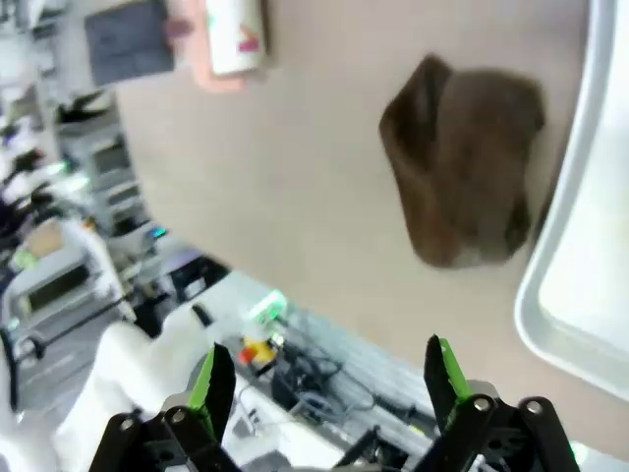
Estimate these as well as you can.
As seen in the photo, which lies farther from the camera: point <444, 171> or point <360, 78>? Point <360, 78>.
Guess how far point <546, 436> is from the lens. 72 millimeters.
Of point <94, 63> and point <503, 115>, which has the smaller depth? Point <503, 115>.
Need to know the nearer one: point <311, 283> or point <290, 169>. Point <290, 169>.
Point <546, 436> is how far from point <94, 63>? 430 millimeters.
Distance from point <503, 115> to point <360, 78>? 133 millimeters.
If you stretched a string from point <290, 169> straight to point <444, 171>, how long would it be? 210 millimeters.
